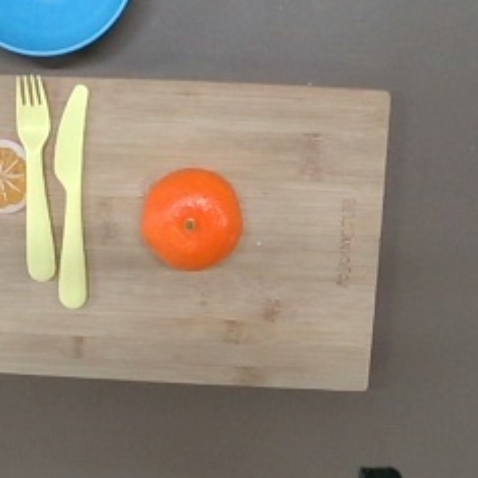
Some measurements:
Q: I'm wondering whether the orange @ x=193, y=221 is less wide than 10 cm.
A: yes
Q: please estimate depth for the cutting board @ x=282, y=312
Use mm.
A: 616
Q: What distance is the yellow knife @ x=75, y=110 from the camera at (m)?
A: 0.597
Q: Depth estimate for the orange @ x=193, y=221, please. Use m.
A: 0.550
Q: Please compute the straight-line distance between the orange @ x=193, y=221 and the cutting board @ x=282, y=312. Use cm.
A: 12.2
